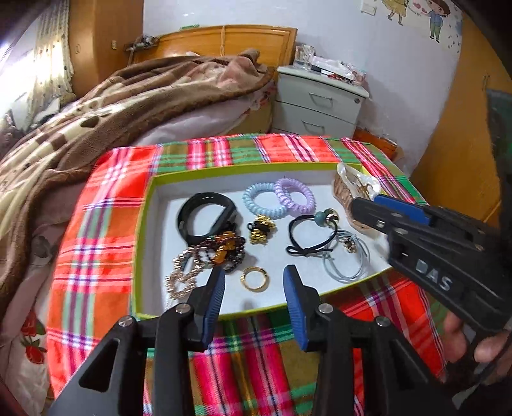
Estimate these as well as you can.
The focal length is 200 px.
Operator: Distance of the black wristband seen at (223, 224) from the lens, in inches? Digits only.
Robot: 6.8
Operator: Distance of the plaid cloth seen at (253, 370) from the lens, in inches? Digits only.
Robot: 4.5
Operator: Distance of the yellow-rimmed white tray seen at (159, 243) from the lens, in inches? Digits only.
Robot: 6.9
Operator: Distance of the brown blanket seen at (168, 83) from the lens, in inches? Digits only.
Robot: 27.9
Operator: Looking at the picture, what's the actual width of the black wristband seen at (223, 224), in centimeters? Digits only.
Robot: 5.8
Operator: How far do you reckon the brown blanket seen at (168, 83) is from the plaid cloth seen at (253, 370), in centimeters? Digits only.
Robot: 105.1
